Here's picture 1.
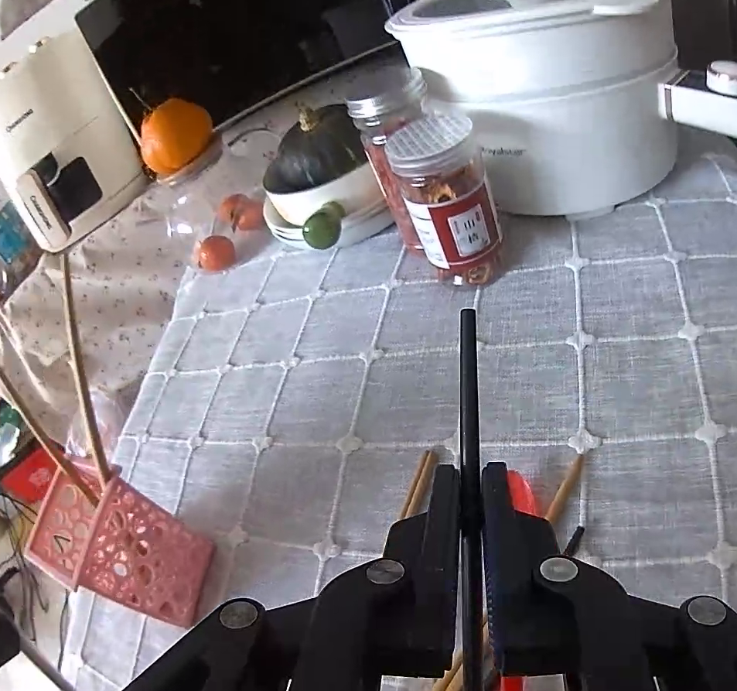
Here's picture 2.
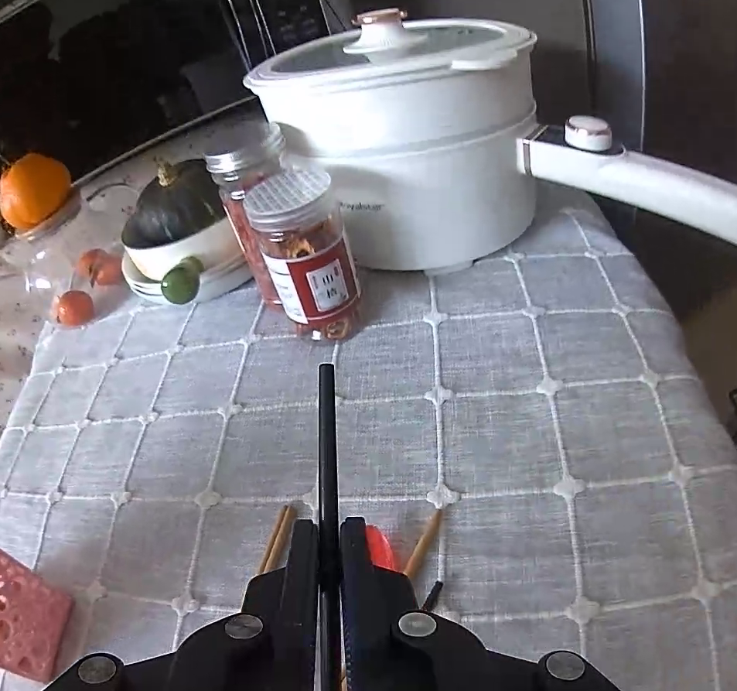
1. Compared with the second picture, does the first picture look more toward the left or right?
left
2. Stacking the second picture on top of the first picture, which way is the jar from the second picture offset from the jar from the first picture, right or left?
left
